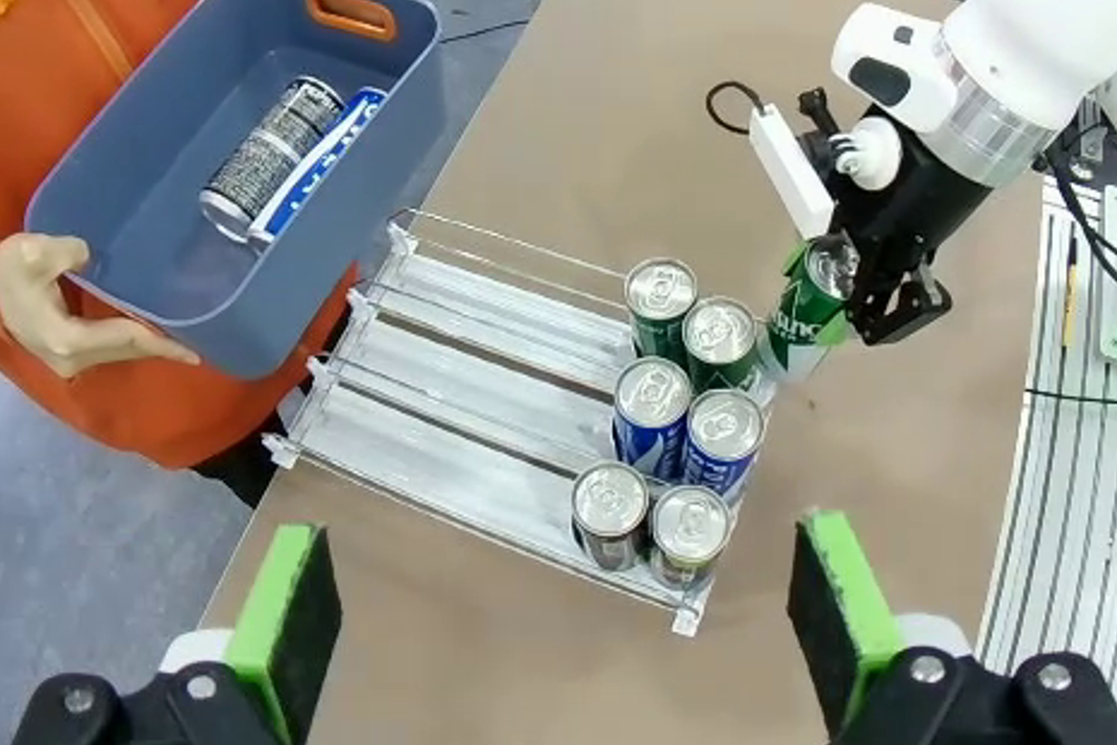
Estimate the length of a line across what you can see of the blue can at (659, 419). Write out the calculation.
Physical span ≈ 4.6 cm
Edge pixels: (617, 413), (686, 423)
Apparent span = √((686 − 617)² + (423 − 413)²) = 70 px
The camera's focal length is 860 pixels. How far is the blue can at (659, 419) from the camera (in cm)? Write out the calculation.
Depth = focal length × physical span / apparent span = 860 × 4.6 / 70 = 56.5 cm
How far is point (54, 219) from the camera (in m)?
0.52
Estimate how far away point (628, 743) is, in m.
0.57
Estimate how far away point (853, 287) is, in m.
0.52
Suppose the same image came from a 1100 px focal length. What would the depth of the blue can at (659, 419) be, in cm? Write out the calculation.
Depth = focal length × physical span / apparent span = 1100 × 4.6 / 70 = 72.3 cm
